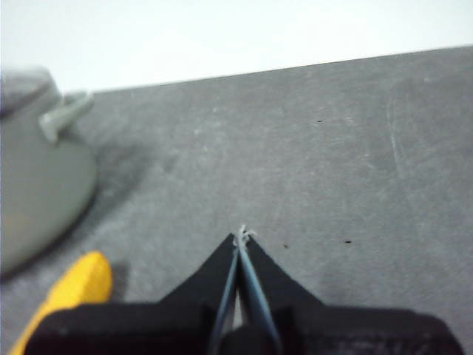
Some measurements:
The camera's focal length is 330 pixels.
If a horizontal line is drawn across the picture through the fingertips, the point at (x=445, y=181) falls above it.
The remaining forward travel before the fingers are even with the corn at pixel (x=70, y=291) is 0.078 m.
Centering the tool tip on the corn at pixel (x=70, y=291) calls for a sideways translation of 0.122 m left.
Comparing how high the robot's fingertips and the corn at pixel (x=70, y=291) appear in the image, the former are higher.
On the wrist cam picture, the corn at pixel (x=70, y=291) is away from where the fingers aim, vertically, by 0.091 m down.
